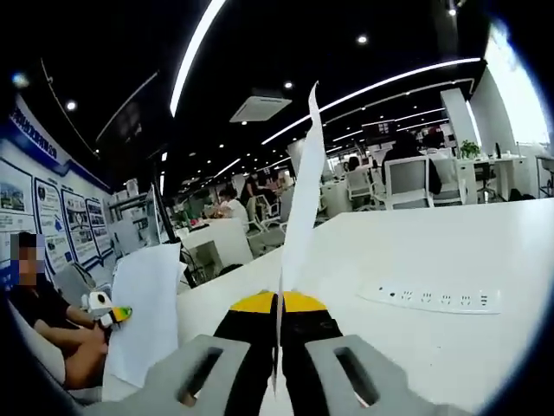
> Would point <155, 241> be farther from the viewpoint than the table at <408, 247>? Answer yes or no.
yes
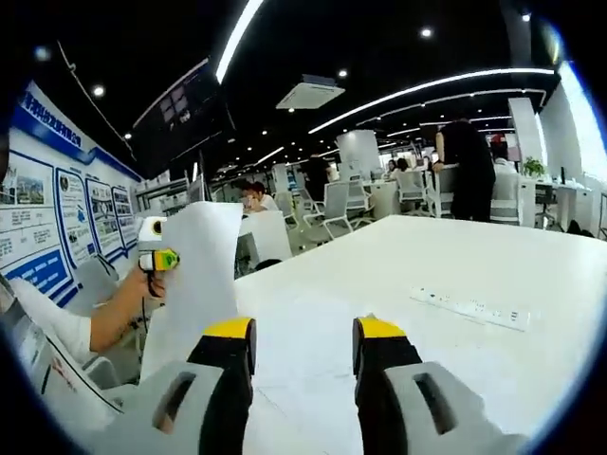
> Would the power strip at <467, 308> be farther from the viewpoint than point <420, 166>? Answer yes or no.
no
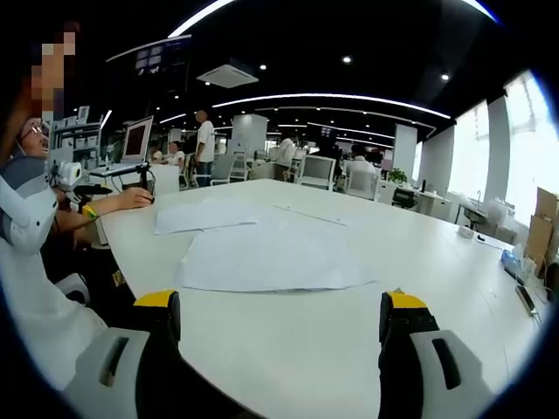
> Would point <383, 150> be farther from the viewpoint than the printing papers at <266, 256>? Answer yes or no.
yes
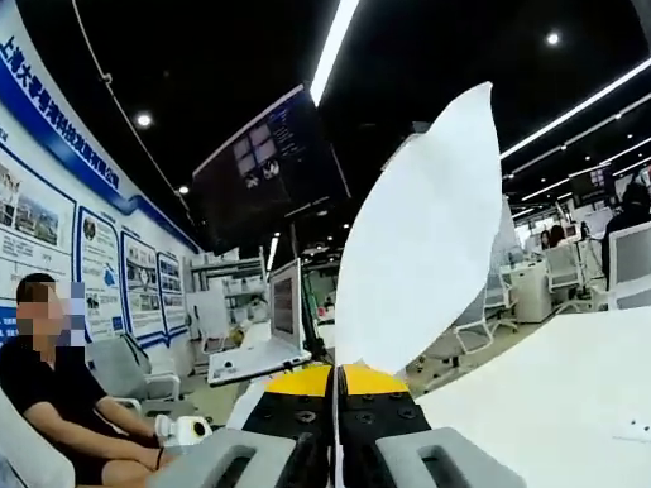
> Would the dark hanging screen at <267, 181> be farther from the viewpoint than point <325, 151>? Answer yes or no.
yes
